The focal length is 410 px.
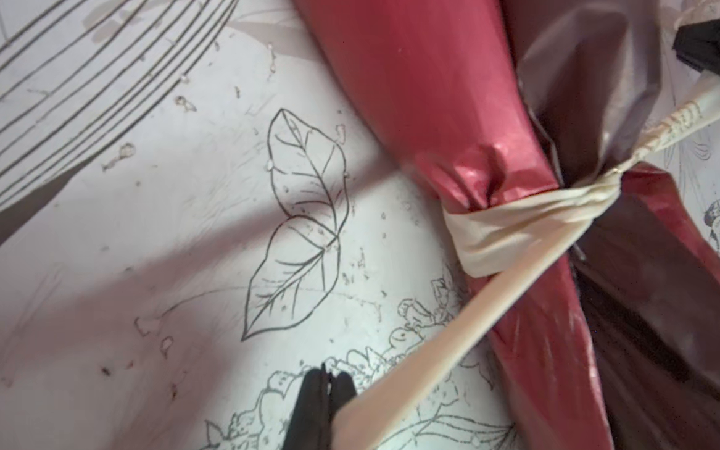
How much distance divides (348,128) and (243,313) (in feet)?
0.220

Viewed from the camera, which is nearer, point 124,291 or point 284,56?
point 124,291

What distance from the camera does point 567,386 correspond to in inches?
5.37

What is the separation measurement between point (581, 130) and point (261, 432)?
4.84 inches

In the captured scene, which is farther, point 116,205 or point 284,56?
point 284,56

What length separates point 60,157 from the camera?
0.098 m

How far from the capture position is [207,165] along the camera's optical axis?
0.117m

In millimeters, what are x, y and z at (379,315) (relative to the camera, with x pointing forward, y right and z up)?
(146, 5, -27)

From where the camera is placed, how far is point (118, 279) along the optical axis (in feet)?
0.341

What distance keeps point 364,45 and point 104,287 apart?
0.312 feet

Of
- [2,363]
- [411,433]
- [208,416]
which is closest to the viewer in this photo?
[2,363]

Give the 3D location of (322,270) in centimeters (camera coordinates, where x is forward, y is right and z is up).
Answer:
(13.5, -1.3, -1.3)

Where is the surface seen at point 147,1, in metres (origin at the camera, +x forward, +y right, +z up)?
(0.111, -0.063, 0.062)

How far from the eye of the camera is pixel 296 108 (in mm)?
134

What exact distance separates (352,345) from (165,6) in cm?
11.4

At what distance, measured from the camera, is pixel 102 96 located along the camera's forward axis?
10.3cm

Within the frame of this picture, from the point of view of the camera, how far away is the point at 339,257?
0.139 m

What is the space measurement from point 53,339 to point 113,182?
0.120 feet

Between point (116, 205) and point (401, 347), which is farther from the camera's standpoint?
point (401, 347)

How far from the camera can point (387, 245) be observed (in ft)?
0.491

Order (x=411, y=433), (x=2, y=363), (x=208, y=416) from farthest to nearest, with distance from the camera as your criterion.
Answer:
(x=411, y=433)
(x=208, y=416)
(x=2, y=363)

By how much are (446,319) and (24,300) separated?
12.8 centimetres

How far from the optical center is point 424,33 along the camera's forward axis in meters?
0.115
